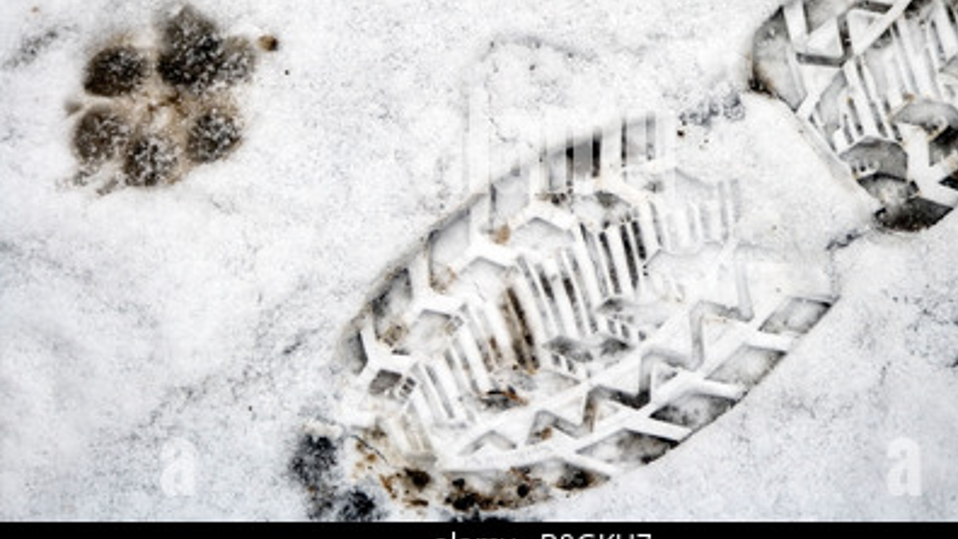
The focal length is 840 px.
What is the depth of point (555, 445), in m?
0.288
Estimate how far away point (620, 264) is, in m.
0.278
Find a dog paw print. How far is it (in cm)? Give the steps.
Pixel: (163, 102)
Edges: (78, 175), (274, 37)
Span in pixels = √((274 - 78)² + (175 - 37)²) = 240 px
Physical span ≈ 8.2 cm
Depth = focal length × physical span / span in pixels = 840 × 8.2 / 240 = 28.7 cm
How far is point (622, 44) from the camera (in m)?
0.289
